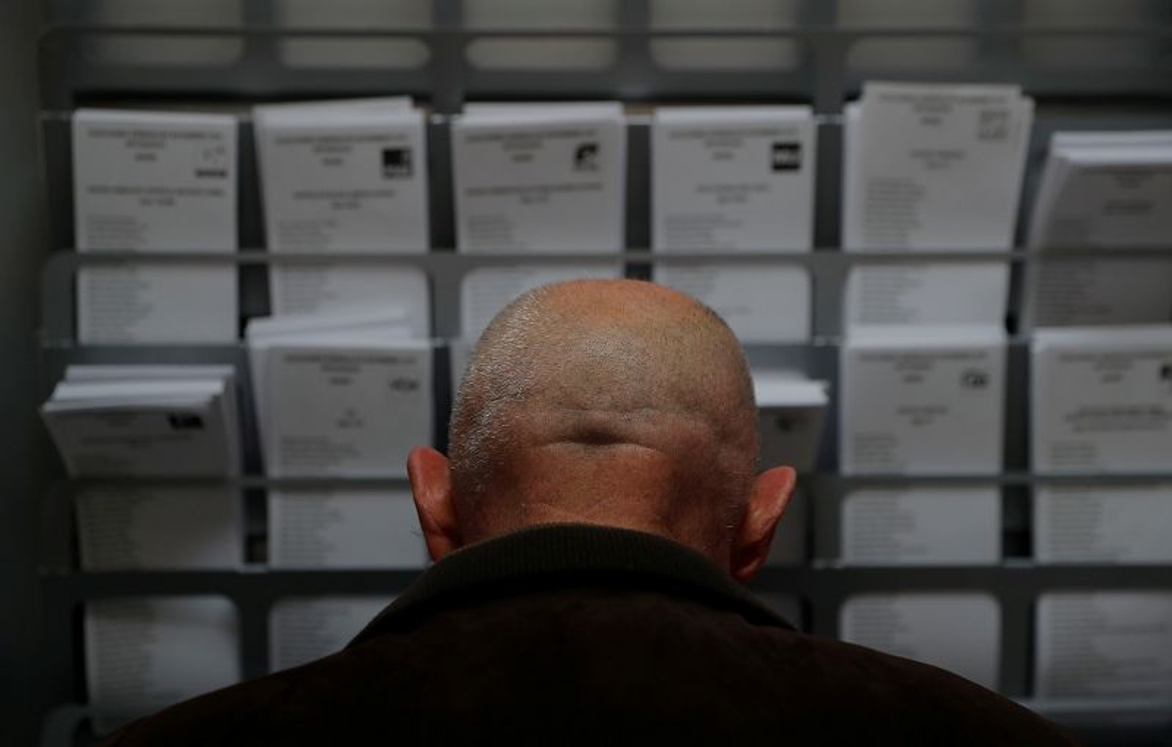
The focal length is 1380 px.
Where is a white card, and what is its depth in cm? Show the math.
Pixel: (156, 214)
Edge pixels: (150, 112), (161, 340)
Size in pixels = √((161 - 150)² + (340 - 112)²) = 228 px
Real size ≈ 15.9 cm
Distance = focal length × real size / size in pixels = 1380 × 15.9 / 228 = 96.2 cm
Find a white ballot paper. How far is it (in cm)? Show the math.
Pixel: (931, 198)
Edge pixels: (916, 321), (948, 87)
Size in pixels = √((948 - 916)² + (321 - 87)²) = 236 px
Real size ≈ 16.7 cm
Distance = focal length × real size / size in pixels = 1380 × 16.7 / 236 = 97.7 cm
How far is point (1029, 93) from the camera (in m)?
0.998
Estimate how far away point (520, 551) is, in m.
0.614
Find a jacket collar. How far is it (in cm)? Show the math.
Pixel: (570, 564)
Edge pixels: (350, 643), (785, 621)
Size in pixels = √((785 - 350)² + (643 - 621)²) = 436 px
Real size ≈ 19.3 cm
Distance = focal length × real size / size in pixels = 1380 × 19.3 / 436 = 61.1 cm
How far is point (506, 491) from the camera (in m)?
0.694
